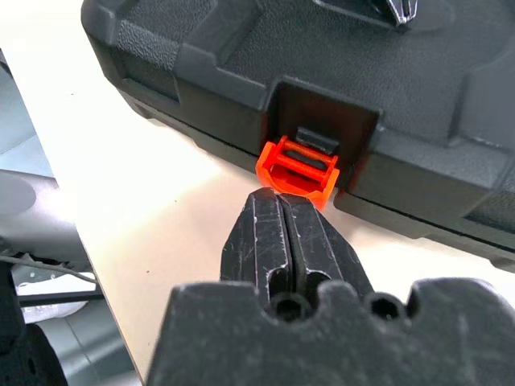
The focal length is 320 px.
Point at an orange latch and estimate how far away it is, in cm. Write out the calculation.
Position in the image: (299, 167)
Endpoints: (261, 154), (334, 185)
Size in the image = sqrt((334 - 261)**2 + (185 - 154)**2) = 79 px
Physical size ~ 2.7 cm
Distance from the camera = focal length * physical size / size in the image = 320 * 2.7 / 79 = 10.9 cm
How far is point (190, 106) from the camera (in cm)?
12.3
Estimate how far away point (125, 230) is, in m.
0.15
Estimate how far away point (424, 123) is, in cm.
9.6
